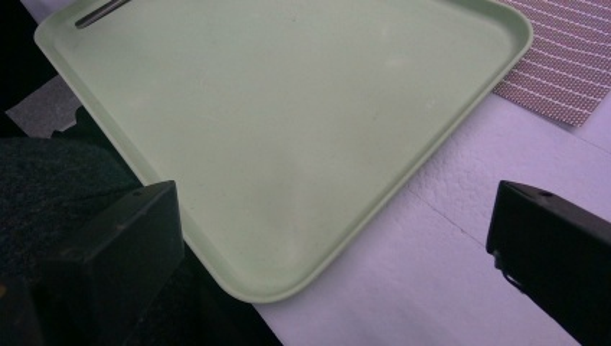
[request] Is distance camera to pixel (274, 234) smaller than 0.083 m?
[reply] No.
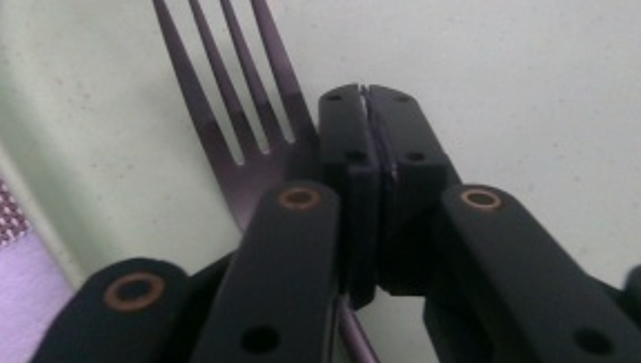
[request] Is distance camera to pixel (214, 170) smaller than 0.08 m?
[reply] No.
